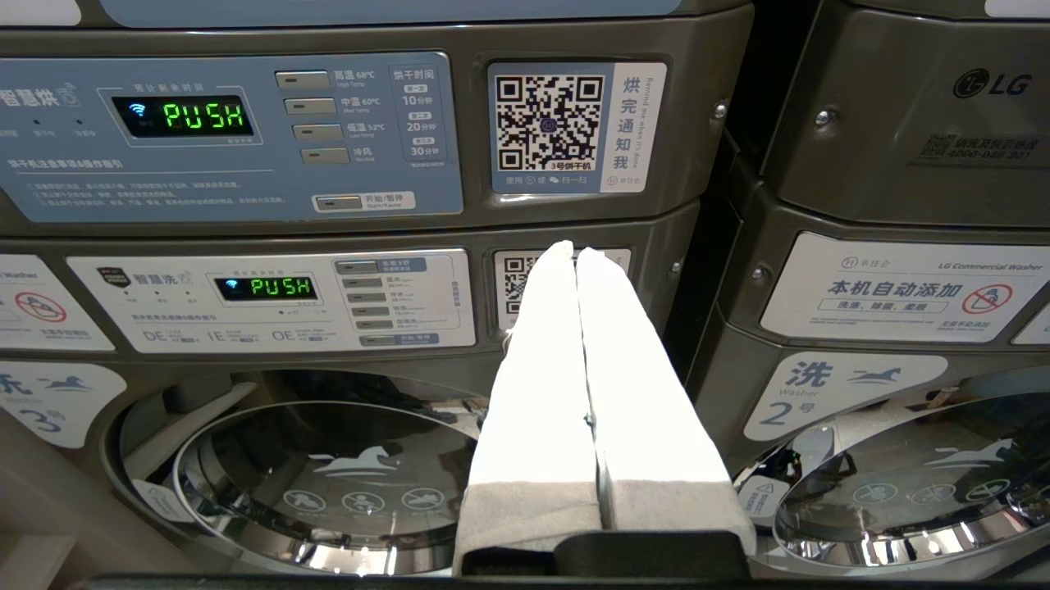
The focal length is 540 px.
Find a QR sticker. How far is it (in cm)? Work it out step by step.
Location: (548, 105)
Edges: (497, 123), (601, 123)
Apparent size = 601 - 497 = 104 px
Physical size ≈ 6.1 cm
Distance from the camera = focal length × physical size / apparent size = 540 × 6.1 / 104 = 31.7 cm
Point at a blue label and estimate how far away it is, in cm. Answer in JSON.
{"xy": [148, 140], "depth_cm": 30.6}
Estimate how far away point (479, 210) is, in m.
0.353
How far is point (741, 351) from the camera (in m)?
0.493
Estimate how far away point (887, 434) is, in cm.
59.6
